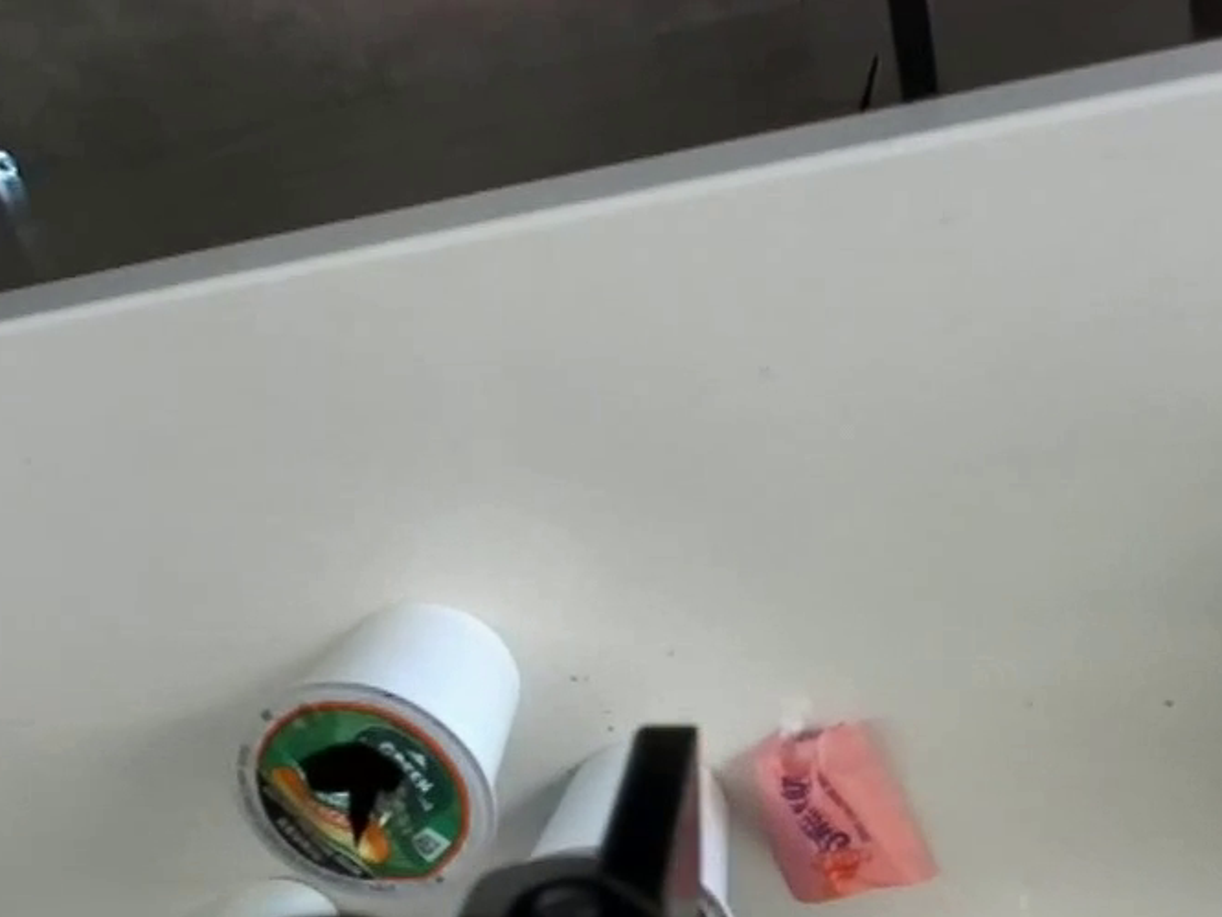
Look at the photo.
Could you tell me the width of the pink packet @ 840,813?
3.1 centimeters
